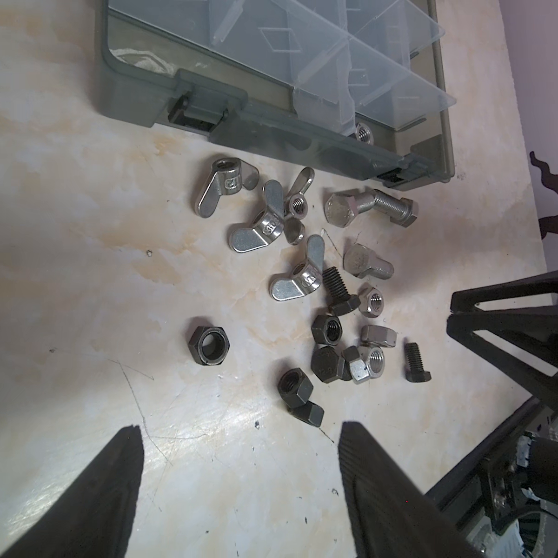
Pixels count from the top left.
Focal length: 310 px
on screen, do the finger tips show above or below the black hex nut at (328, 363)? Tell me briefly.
The finger tips appear below the black hex nut at (328, 363) in the camera image.
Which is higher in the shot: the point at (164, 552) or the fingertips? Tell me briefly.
In the shot, the fingertips appear higher than the point at (164, 552).
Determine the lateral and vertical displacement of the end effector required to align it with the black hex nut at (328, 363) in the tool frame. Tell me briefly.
Move the gripper 6.5cm right and 6.6cm down.
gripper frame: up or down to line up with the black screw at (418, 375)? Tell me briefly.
The gripper should go down.
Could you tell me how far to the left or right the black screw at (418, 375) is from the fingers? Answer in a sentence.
Measured left/right from the fingertips, the black screw at (418, 375) sits 16.4cm right.
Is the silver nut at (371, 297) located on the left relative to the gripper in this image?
No
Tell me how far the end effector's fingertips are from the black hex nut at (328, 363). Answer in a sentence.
The black hex nut at (328, 363) is located 14.0cm from the end effector's fingertips.
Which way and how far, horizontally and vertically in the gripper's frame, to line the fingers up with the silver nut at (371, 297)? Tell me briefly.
You'd move 11.4cm right and 4.9cm down.
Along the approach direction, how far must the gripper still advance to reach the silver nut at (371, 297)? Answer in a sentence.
For the fingertips to be even with the silver nut at (371, 297), the arm must advance 16.1cm.
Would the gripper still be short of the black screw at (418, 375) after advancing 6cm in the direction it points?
Yes
